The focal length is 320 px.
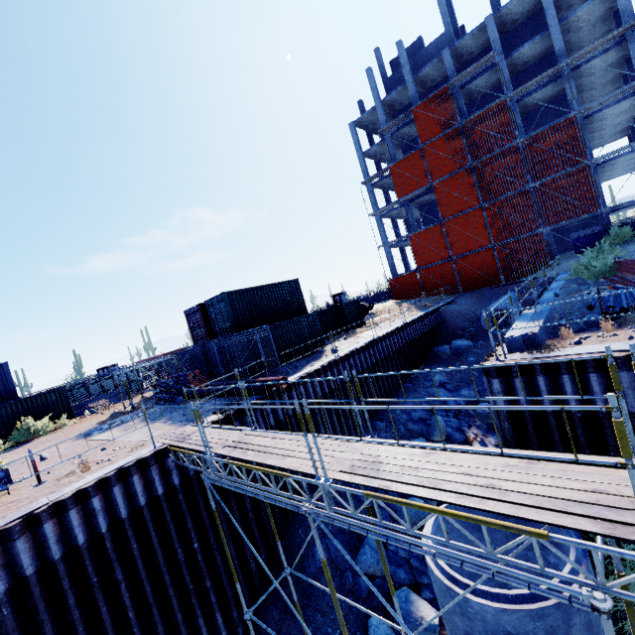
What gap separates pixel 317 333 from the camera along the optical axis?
69.1 ft

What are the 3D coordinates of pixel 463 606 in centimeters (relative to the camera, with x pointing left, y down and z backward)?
(-301, 595, -653)

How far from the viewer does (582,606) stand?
3.07 metres

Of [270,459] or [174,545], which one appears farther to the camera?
[174,545]

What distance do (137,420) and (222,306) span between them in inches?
287

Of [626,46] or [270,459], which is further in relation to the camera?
[626,46]

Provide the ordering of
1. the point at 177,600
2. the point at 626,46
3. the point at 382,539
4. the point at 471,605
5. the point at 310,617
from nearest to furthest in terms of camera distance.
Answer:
the point at 382,539
the point at 471,605
the point at 177,600
the point at 310,617
the point at 626,46

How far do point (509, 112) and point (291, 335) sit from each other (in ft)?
101

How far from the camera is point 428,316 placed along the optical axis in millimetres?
25234

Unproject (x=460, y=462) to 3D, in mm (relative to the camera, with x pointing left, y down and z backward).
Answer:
(-2101, 2130, -4652)

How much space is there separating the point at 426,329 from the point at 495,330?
15.9 feet

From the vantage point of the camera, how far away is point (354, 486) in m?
13.7

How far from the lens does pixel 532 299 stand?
2381 cm

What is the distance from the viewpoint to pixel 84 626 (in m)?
7.85

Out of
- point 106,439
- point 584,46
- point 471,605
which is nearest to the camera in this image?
point 471,605

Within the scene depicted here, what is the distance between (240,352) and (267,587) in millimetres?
10127

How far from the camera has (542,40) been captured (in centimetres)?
2747

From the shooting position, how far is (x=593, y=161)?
24.9 metres

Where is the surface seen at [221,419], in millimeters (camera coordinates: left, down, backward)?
(3421, 3634, -11344)

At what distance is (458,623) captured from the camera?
267 inches

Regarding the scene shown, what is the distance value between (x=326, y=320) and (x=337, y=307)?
210 centimetres

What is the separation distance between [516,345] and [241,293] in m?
14.7

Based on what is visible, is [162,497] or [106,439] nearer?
[162,497]
